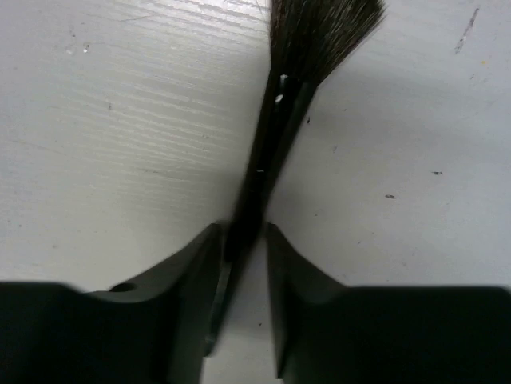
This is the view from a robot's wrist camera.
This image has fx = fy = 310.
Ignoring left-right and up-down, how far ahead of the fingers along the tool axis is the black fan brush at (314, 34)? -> 0.031 m
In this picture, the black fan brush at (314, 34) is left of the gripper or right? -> right
